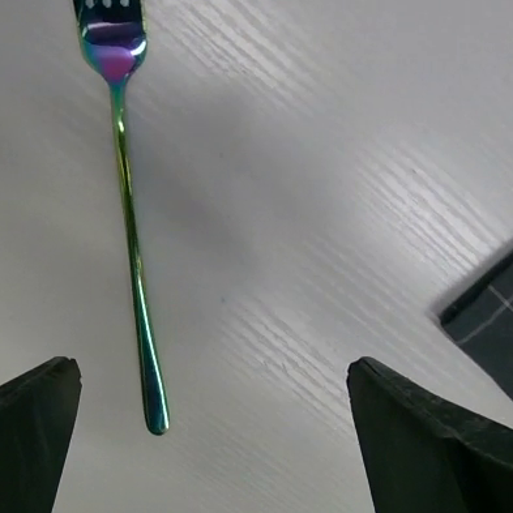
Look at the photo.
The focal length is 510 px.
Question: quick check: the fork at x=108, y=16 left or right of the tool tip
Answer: Left

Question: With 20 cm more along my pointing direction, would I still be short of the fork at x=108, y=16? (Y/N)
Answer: N

